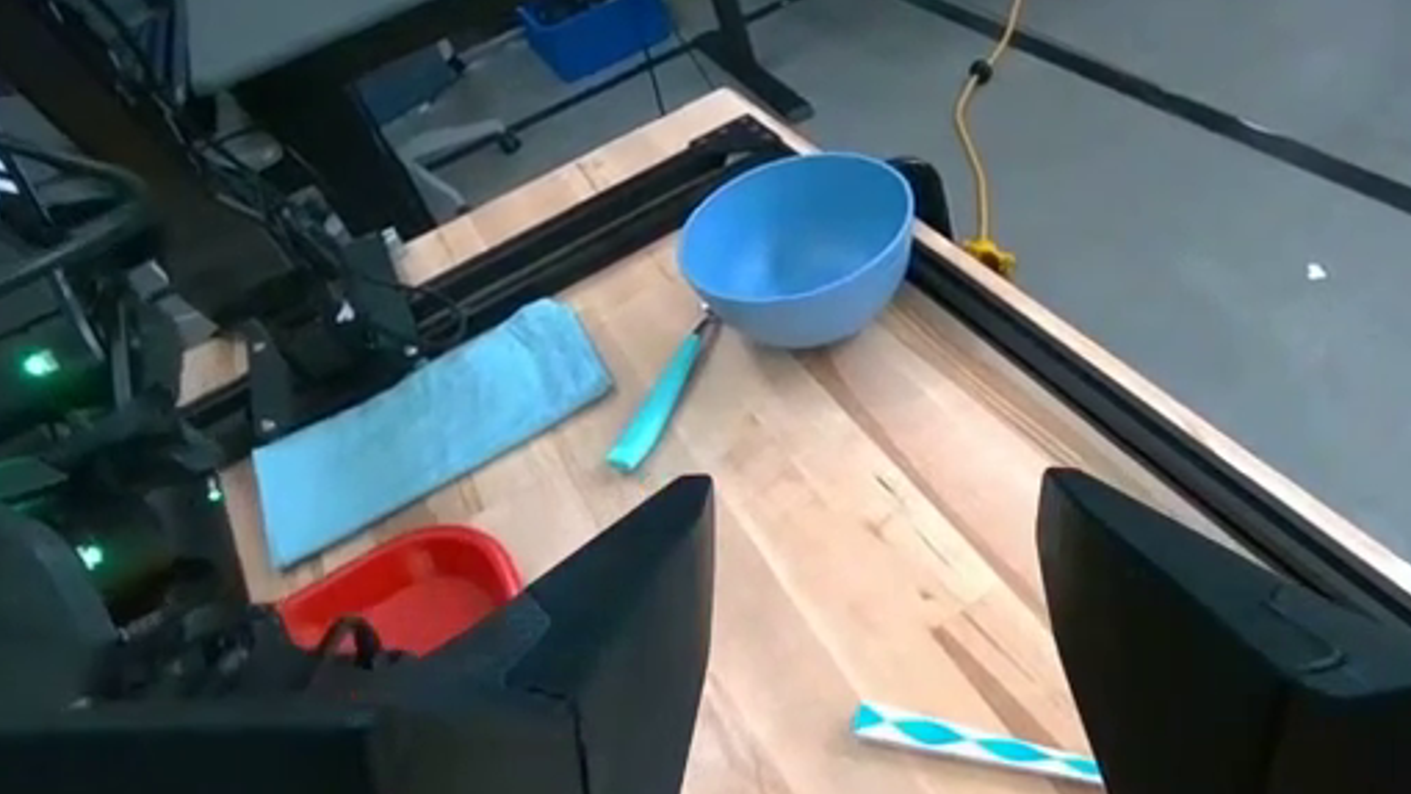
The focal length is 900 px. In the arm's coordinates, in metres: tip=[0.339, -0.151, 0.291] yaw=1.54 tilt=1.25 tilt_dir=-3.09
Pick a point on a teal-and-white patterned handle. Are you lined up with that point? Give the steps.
Teal-and-white patterned handle: at (886, 726)
Spot straight below the gripper: below the picture
Offset right in the picture ≈ -0.042 m
Offset up in the picture ≈ 0.122 m
Picture right, in the arm's axes = (cos(yaw), sin(yaw)) = (cos(1.54), sin(1.54)) = (0.031, 1.000)
Picture up, in the arm's axes = (-sin(yaw), cos(yaw)) = (-1.000, 0.031)
Move = offset right × picture right + offset up × picture up = -0.042 × (0.031, 1.000) + 0.122 × (-1.000, 0.031) = (-0.123, -0.038) m
Goal = tip + move = (0.339, -0.151) + (-0.123, -0.038) = (0.216, -0.189) m
Distance to move = √((-0.123)² + (-0.038)²) = 0.129 m
Lined up (within 0.02 m)? 0.129 ≥ 0.02, so no
